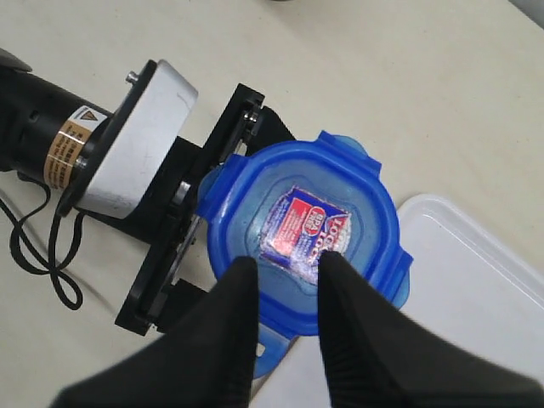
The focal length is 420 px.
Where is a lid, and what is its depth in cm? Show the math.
Location: (287, 203)
Opposite edges: (211, 265), (394, 205)
Apparent size = √((394 − 211)² + (265 − 205)²) = 193 px
Actual size ≈ 8.6 cm
Distance = focal length × actual size ÷ apparent size = 420 × 8.6 ÷ 193 = 18.7 cm
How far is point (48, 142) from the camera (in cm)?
19.5
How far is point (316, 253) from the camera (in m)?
0.182
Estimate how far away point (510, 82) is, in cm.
41.3
